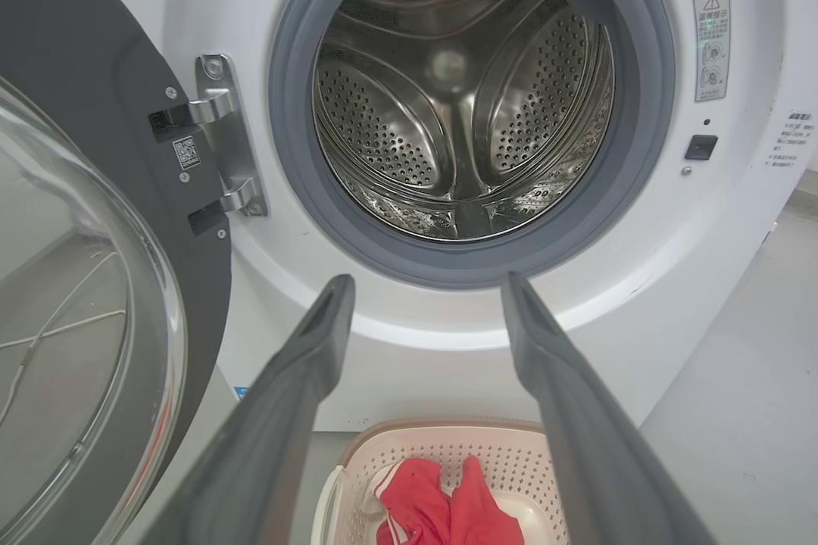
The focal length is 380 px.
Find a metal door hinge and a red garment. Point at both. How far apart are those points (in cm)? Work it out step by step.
Metal door hinge: at (213, 110), depth ≈ 28.9 cm
Red garment: at (432, 519), depth ≈ 43.2 cm
Difference across the image ≈ 45.2 cm
Depth difference = 43.2 - 28.9 = 14.3 cm
Straight-line distance = √(difference across the image² + depth difference²) = √(45.2² + 14.3²) = 47.4 cm
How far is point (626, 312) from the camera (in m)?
0.43
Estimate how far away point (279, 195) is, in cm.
36.6
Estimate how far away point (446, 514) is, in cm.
43.8
